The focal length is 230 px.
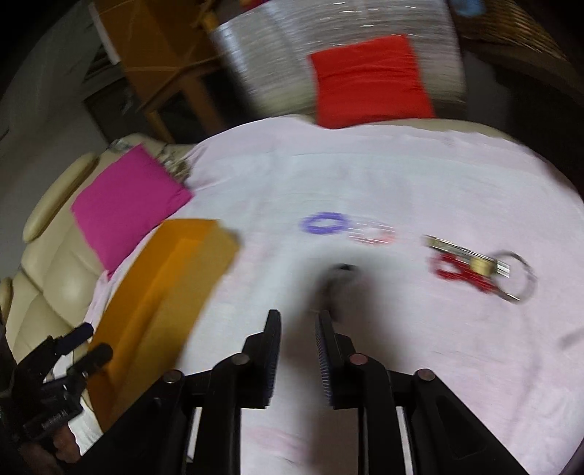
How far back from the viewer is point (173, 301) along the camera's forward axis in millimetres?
240

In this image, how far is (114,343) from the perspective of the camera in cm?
31.2

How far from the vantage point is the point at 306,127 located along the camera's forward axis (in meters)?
0.578

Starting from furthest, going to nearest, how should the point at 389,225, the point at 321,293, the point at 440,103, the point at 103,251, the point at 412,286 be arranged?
the point at 440,103 > the point at 103,251 > the point at 389,225 > the point at 321,293 > the point at 412,286

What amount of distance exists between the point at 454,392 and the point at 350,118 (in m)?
0.740

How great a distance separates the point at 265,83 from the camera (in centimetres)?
80.8

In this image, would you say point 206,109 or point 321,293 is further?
point 206,109

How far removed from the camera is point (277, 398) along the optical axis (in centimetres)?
17.4

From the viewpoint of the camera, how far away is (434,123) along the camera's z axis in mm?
442

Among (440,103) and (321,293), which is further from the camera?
(440,103)

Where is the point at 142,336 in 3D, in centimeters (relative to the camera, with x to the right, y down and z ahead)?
(-25.6, 13.3, 29.7)

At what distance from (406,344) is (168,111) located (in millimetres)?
1284

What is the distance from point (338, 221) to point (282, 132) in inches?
16.49

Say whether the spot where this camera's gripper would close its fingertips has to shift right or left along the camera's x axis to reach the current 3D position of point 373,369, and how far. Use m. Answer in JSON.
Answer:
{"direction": "right", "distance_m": 0.026}

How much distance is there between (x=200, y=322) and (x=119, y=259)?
50.4 cm

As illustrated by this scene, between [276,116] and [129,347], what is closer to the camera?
[129,347]

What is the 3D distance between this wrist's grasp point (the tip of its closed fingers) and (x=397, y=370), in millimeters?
103

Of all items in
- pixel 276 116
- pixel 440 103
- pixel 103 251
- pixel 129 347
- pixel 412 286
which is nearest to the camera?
pixel 412 286

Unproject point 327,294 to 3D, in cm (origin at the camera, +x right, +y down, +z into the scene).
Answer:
(3.2, 3.8, 22.5)

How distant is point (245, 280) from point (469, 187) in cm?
34.3

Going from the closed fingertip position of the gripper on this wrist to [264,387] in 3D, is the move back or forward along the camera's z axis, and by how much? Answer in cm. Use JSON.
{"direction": "back", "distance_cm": 6.2}

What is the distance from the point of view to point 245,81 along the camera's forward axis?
81.0 centimetres

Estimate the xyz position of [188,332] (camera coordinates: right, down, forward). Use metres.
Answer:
(-0.139, 0.098, 0.259)

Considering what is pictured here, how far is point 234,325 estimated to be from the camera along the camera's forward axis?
0.244m

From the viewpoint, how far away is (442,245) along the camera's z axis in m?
0.205

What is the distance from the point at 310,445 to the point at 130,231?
2.251ft

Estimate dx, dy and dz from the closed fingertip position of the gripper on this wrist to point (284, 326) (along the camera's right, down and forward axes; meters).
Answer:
(-0.012, 0.033, 0.091)
